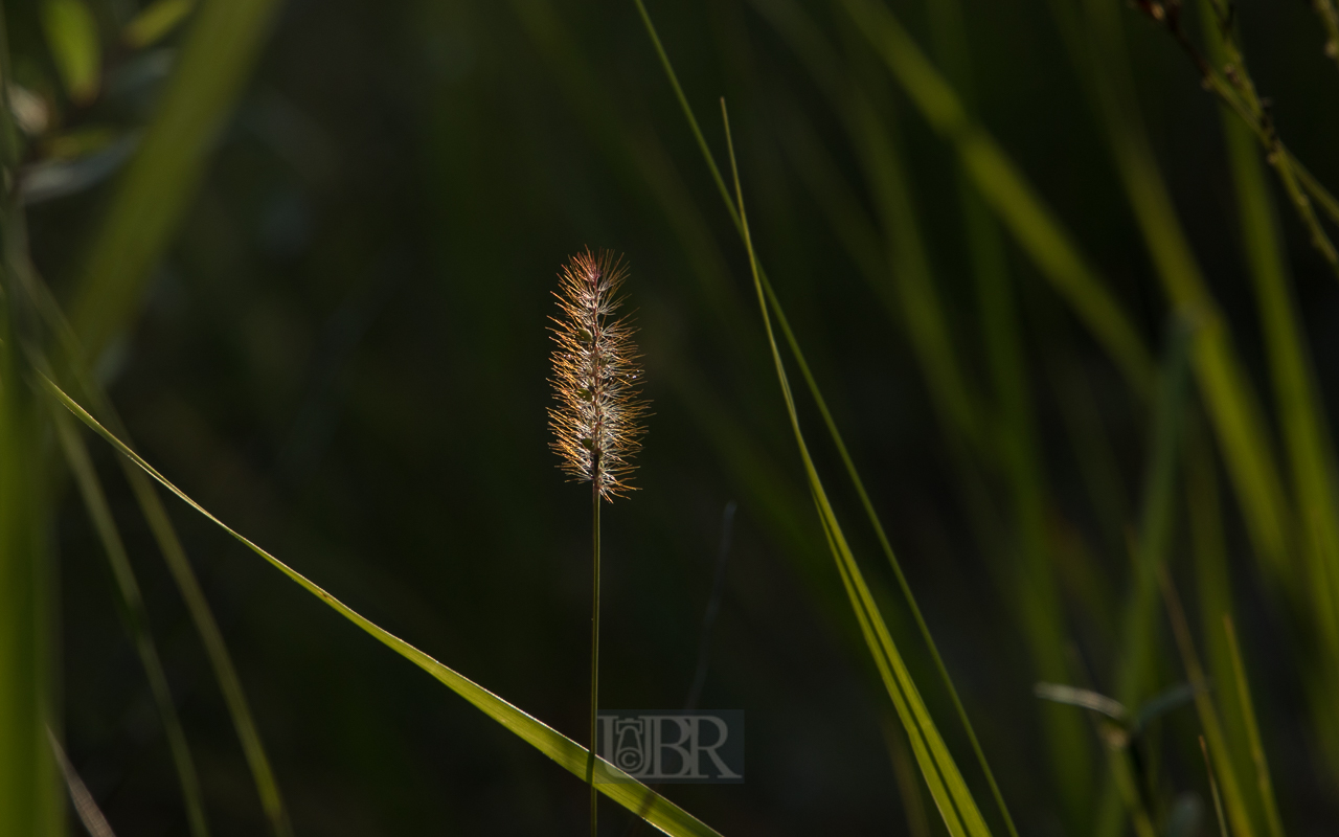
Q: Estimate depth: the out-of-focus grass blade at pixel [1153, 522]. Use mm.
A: 269
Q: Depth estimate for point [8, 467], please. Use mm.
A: 156
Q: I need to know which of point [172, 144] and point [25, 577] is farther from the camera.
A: point [172, 144]
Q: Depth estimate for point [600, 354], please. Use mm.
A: 211
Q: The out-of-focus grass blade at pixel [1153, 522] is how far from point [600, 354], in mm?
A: 148
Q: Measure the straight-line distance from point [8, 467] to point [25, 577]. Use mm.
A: 16
